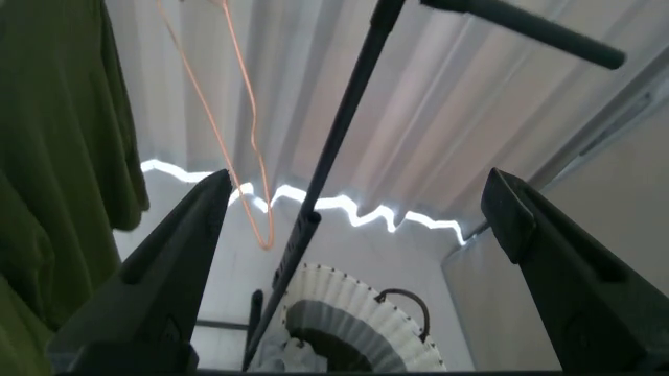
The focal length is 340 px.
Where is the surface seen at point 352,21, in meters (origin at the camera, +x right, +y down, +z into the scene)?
(0.056, -0.460, 0.926)

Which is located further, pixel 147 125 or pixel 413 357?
pixel 147 125

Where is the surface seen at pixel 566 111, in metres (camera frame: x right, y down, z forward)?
(0.795, -0.260, 1.131)

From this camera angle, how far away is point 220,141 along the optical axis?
125.0 cm

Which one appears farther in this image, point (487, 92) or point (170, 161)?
point (170, 161)

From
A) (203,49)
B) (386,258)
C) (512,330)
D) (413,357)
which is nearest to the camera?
(413,357)

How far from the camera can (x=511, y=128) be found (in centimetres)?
118.7

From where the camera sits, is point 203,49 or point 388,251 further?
point 388,251

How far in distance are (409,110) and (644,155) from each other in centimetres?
64.1

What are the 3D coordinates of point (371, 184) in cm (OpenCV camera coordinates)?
(16.6, -1.4, 142.9)

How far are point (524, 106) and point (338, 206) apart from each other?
0.82 metres

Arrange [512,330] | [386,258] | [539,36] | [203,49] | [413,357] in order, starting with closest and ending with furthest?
[539,36], [413,357], [203,49], [512,330], [386,258]

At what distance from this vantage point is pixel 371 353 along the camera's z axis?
0.97 m

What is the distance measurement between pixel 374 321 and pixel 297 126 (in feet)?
2.20

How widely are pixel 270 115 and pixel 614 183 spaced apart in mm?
1047

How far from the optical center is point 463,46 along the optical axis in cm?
96.8

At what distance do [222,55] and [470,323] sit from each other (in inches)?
53.74

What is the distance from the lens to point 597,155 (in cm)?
97.8

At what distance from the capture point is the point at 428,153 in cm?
126.8

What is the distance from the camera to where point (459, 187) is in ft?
4.72

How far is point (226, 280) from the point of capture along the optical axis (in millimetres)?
1168

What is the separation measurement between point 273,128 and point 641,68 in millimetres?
1190

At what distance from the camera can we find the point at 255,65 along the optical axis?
1036 millimetres
